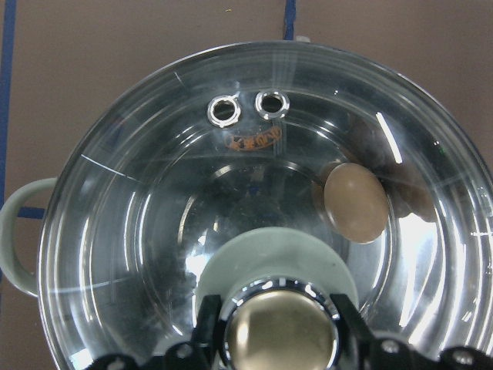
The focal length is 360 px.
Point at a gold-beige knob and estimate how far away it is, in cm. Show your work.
Location: (279, 331)
Edges: (226, 329), (335, 329)
Size in pixels = 335 - 226 = 109 px
True size ≈ 4.0 cm
Distance from the camera = focal length × true size / size in pixels = 360 × 4.0 / 109 = 13.2 cm
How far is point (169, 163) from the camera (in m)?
0.242
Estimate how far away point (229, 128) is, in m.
0.239
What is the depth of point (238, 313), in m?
0.132
